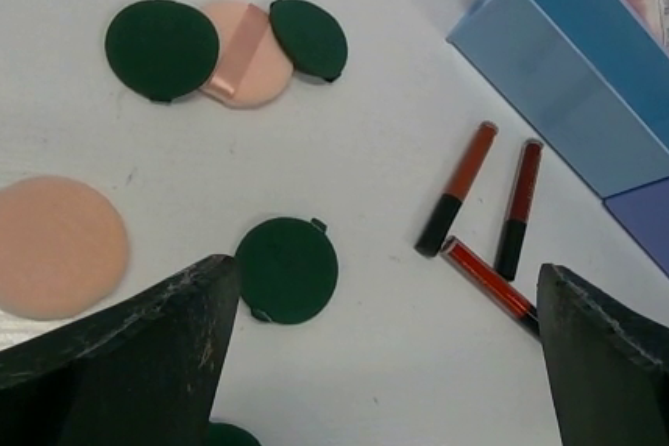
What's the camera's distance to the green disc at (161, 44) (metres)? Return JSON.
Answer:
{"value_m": 0.295}
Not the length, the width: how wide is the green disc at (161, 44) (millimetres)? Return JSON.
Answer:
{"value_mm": 51}
